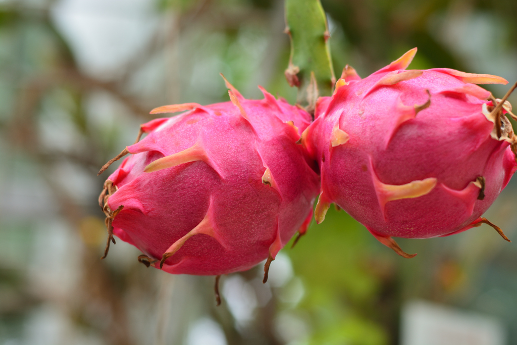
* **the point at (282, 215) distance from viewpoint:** 14 inches.
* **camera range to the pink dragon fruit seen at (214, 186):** 13 inches.
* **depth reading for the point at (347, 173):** 13 inches.
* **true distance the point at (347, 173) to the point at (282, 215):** 2 inches.
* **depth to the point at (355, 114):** 13 inches.
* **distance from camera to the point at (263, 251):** 14 inches.
